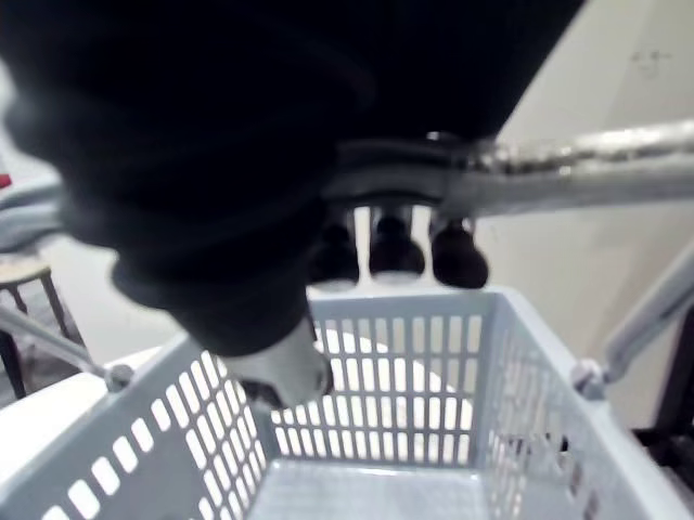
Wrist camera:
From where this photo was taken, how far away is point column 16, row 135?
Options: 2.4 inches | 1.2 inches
2.4 inches
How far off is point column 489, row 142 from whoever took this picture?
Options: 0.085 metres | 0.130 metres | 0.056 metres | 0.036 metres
0.085 metres
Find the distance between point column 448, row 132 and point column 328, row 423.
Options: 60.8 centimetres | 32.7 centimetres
32.7 centimetres
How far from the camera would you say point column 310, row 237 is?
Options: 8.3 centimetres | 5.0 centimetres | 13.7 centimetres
8.3 centimetres
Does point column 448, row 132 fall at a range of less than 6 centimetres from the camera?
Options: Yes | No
No
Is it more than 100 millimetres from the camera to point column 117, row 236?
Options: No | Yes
No
